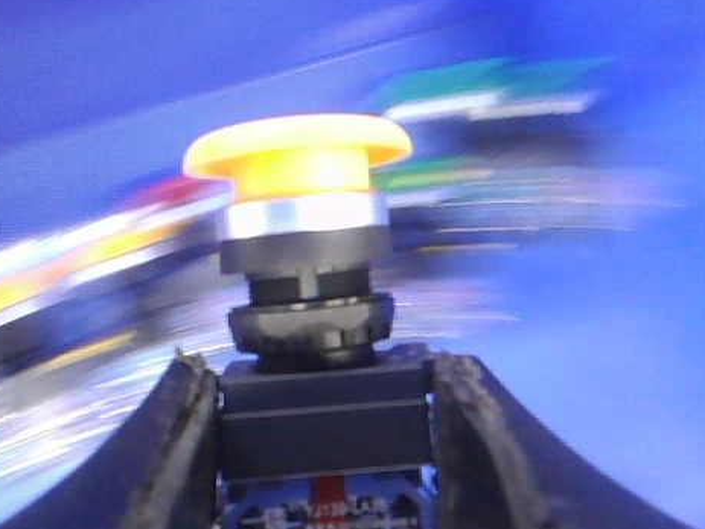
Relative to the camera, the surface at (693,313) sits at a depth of 295 millimetres.
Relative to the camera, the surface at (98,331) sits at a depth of 312 millimetres.
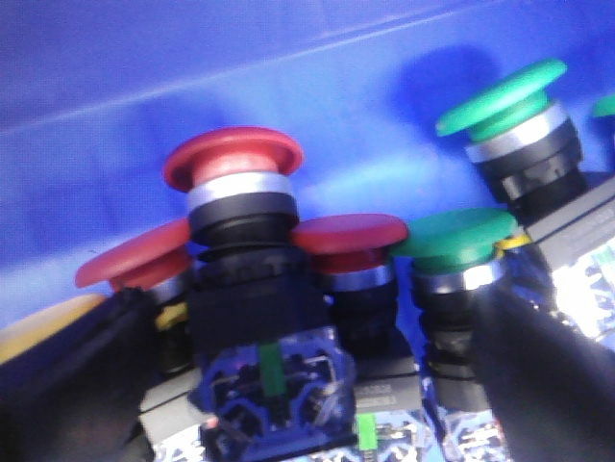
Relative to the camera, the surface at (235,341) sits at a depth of 105 millimetres.
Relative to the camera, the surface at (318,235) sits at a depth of 130 millimetres.
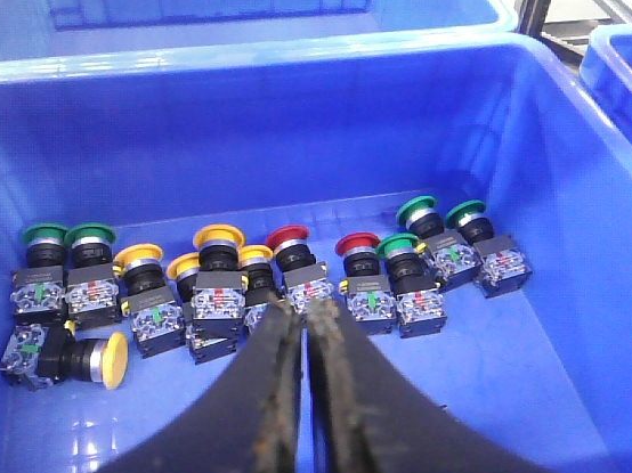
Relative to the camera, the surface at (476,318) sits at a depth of 457 millimetres.
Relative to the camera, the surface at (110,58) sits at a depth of 374 millimetres.
